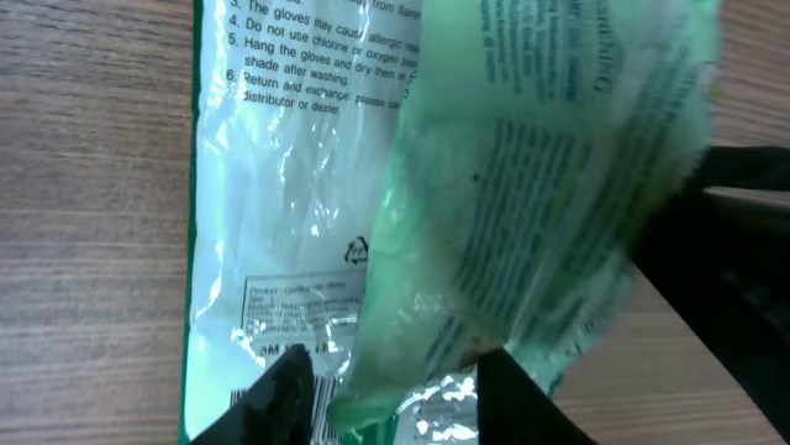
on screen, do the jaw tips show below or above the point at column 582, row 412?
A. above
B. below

A

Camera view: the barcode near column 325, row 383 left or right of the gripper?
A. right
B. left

B

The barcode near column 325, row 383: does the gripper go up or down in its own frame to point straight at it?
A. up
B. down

B

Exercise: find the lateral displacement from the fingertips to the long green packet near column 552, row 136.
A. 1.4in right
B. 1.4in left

A

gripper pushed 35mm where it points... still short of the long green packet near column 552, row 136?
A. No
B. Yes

A

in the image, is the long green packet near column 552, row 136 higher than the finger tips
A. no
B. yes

B

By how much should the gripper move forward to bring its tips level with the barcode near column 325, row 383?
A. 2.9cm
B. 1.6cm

B

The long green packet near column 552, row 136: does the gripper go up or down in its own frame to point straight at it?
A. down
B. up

B

